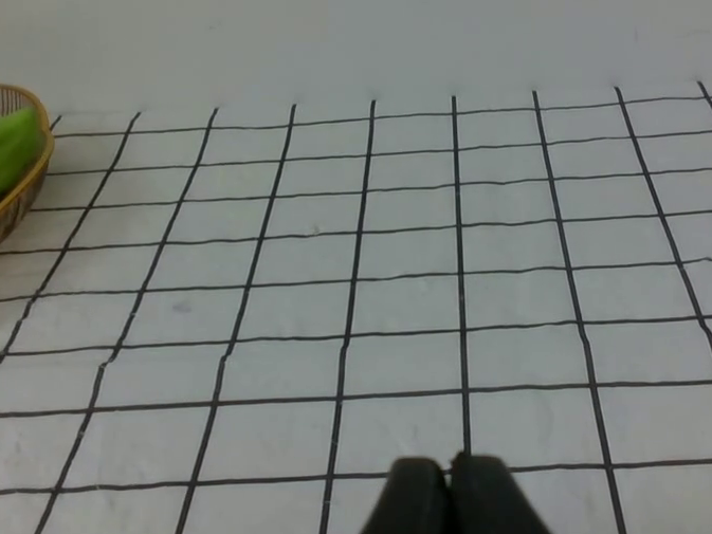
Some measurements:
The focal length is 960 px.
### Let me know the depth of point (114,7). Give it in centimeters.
Around 63.7 cm

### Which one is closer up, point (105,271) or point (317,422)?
Point (317,422)

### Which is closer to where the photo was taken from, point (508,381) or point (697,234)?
Point (508,381)

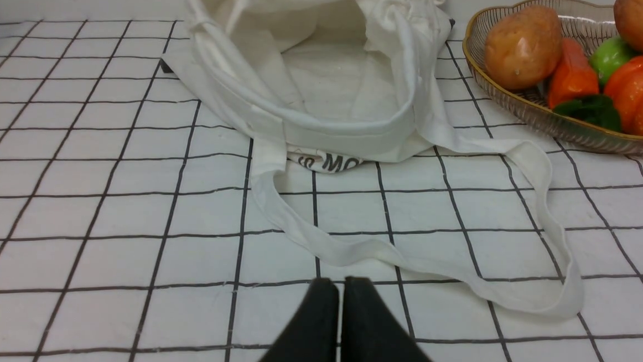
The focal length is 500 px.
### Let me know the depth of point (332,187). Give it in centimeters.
Around 35.3 cm

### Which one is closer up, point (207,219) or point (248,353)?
Point (248,353)

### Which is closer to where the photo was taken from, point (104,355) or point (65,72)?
Point (104,355)

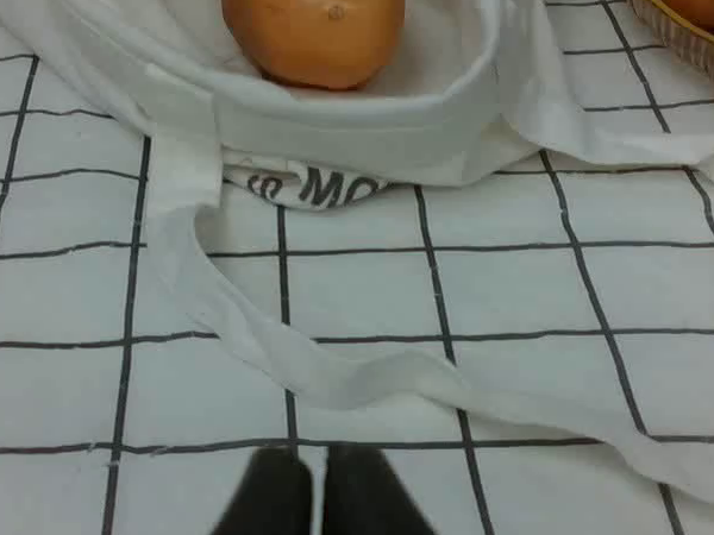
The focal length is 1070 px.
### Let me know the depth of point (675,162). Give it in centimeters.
Around 37.8 cm

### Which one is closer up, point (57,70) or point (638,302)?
Point (638,302)

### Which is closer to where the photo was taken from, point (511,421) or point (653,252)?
Point (511,421)

